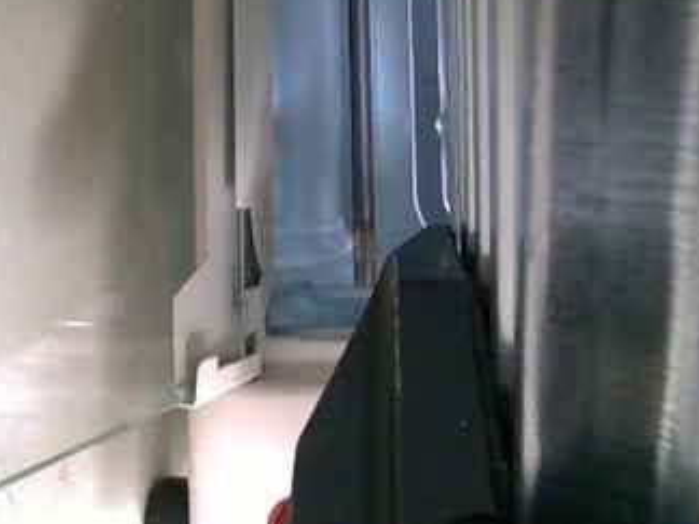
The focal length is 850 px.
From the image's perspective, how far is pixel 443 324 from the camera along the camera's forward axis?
0.071m

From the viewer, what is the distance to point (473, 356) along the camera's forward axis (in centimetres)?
6.8

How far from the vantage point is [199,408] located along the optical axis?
0.601ft

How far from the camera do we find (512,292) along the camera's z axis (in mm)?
61

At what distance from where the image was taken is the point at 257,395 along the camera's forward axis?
0.184 meters

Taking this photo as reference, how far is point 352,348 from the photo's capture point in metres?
0.075

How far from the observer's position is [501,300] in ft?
0.212

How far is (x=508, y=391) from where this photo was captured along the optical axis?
0.206 feet
